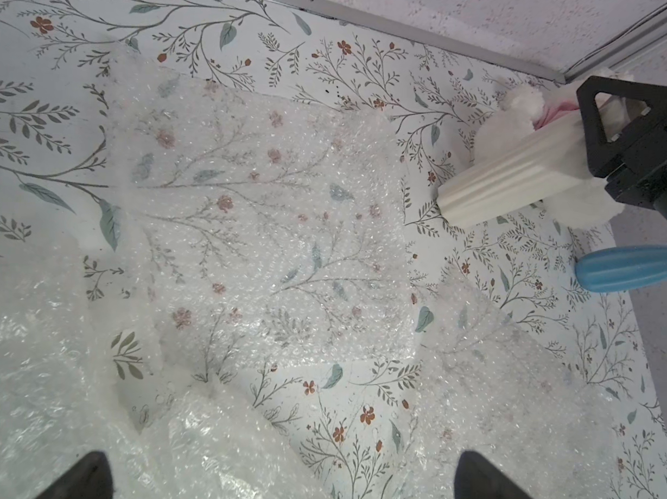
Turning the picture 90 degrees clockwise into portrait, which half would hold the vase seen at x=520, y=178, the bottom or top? bottom
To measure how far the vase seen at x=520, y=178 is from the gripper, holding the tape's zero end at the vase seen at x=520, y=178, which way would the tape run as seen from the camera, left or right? left
